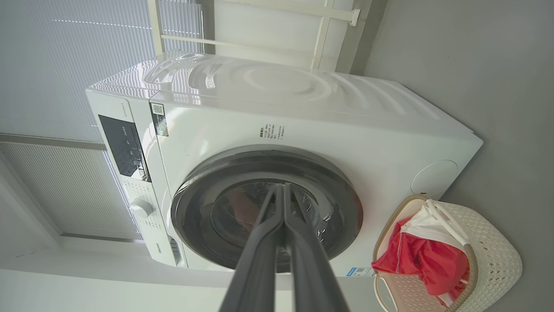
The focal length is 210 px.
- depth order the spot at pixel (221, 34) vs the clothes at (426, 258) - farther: The spot at pixel (221, 34)
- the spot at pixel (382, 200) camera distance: 0.514 m
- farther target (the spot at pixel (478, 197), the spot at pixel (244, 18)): The spot at pixel (244, 18)
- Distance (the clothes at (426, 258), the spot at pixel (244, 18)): 1.249 m
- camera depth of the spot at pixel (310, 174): 0.414 m
